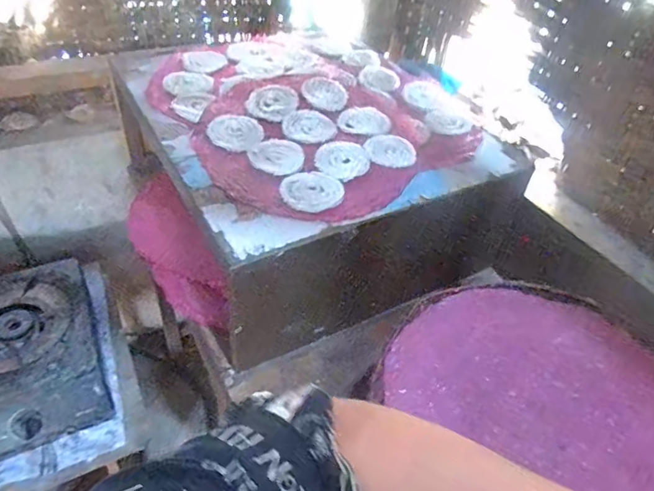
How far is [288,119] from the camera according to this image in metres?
0.788

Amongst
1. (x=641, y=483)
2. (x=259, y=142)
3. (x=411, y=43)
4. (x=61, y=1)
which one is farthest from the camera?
(x=411, y=43)

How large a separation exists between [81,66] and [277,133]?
0.665 m

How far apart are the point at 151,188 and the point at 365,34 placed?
0.725 metres

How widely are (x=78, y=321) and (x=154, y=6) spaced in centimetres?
74.6

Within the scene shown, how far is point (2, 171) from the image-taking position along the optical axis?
1097 mm

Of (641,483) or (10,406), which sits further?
(10,406)

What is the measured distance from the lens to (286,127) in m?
0.773

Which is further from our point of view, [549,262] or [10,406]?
[10,406]

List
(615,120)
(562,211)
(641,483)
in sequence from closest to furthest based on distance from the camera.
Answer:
1. (641,483)
2. (615,120)
3. (562,211)

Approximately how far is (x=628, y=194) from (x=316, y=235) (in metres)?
0.603

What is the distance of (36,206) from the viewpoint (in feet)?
3.855

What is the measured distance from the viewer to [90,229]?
4.177ft

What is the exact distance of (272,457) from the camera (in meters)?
0.266

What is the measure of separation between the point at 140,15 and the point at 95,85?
7.77 inches

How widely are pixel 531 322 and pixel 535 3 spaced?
682 mm

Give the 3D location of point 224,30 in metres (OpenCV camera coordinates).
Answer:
(-0.257, -0.539, 1.216)

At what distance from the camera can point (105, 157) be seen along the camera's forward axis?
1.208 m

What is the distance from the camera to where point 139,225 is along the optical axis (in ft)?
3.292

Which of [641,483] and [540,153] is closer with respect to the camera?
[641,483]

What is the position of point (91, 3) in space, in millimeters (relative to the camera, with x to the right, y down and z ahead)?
(-528, -543, 1091)

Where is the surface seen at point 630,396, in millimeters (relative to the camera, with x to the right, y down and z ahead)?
(324, 161, 519)

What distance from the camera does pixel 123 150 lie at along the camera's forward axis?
3.642 ft
